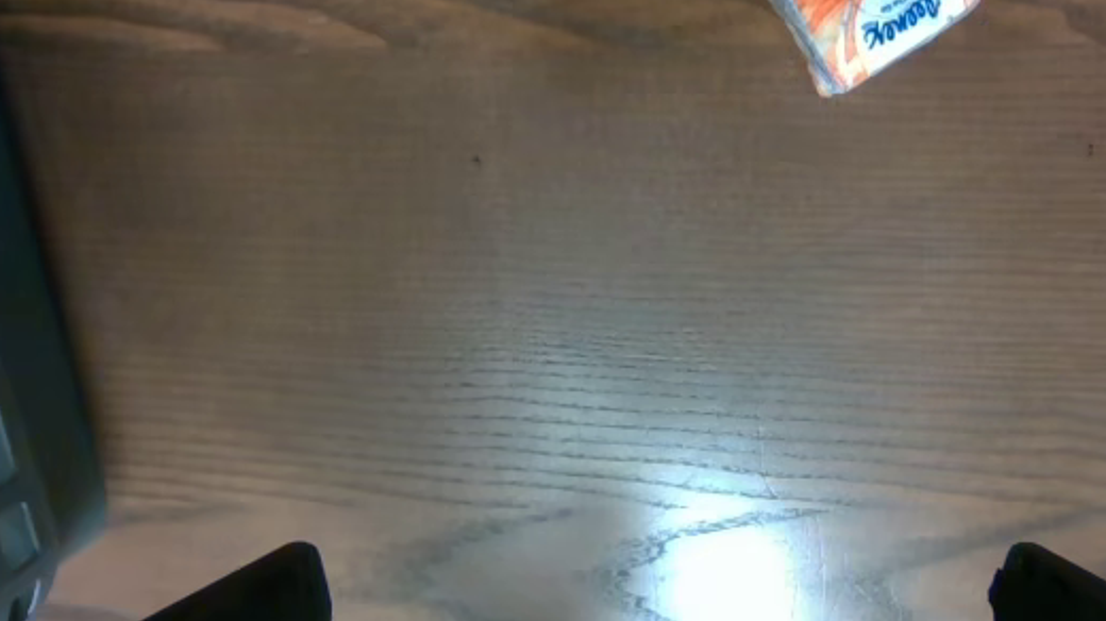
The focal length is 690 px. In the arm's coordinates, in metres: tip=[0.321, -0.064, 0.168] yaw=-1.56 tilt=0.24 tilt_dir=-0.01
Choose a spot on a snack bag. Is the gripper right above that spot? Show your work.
Snack bag: at (864, 7)
Where the gripper would land: (648, 328)
Error right in the picture ~ 0.065 m
Error up in the picture ~ 0.109 m
Picture right, in the arm's axes = (cos(yaw), sin(yaw)) = (cos(-1.56), sin(-1.56)) = (0.011, -1.000)
Picture up, in the arm's axes = (-sin(yaw), cos(yaw)) = (1.000, 0.011)
Move = error right * picture right + error up * picture up = 0.065 * (0.011, -1.000) + 0.109 * (1.000, 0.011) = (0.110, -0.064) m
Goal = tip + move = (0.321, -0.064) + (0.110, -0.064) = (0.431, -0.128) m
Length of the move = sqrt(0.110**2 + (-0.064)**2) = 0.127 m
Lined up (within 0.02 m)? 0.127 >= 0.02, so no
